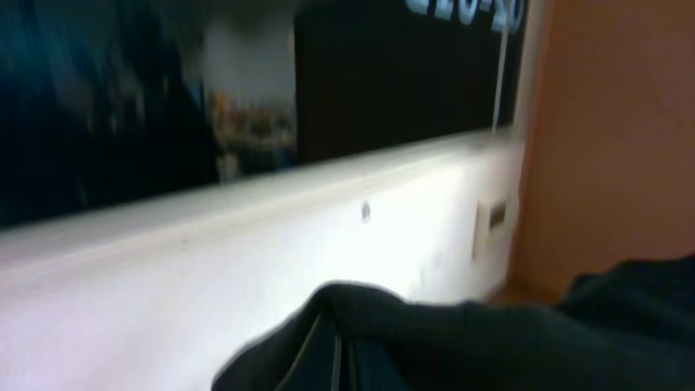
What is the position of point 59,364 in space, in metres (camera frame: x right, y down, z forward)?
(-0.222, 0.129, 0.268)

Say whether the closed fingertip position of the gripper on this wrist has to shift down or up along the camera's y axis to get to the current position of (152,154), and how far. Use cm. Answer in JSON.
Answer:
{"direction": "up", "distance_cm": 7.3}

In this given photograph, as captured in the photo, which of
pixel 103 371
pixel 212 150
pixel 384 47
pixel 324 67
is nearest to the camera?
pixel 103 371

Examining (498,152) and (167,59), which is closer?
(167,59)

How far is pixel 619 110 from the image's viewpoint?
70.1 cm

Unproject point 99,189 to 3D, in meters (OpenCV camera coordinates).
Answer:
(-0.223, -0.006, 0.313)

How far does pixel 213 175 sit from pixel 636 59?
0.79m

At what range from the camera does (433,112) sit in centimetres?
64.4

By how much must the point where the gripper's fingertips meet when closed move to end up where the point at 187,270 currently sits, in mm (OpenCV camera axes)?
(-148, 36, 229)

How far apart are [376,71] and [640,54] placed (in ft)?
1.75

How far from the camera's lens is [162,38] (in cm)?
32.7

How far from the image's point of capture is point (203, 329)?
34.8 centimetres

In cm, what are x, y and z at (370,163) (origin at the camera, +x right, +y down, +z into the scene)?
(3.2, -4.7, 51.0)

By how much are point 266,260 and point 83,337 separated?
16.7 cm

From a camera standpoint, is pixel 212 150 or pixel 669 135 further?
pixel 669 135

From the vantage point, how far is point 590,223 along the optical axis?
2.571 ft

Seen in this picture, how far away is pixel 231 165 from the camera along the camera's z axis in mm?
395

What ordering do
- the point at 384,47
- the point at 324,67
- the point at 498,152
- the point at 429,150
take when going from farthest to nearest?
the point at 498,152 > the point at 429,150 > the point at 384,47 > the point at 324,67

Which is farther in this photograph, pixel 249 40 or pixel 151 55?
pixel 249 40

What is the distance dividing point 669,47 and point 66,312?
94.3 cm

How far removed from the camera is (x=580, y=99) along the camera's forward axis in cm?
74.2

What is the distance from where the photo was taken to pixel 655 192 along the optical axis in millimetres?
692

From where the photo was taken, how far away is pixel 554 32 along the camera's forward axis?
2.443 ft

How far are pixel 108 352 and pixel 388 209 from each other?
1.179ft

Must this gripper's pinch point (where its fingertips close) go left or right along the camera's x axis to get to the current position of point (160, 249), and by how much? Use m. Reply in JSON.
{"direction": "left", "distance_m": 0.163}

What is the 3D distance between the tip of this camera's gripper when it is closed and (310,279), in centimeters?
34.9

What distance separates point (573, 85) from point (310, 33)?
2.009ft
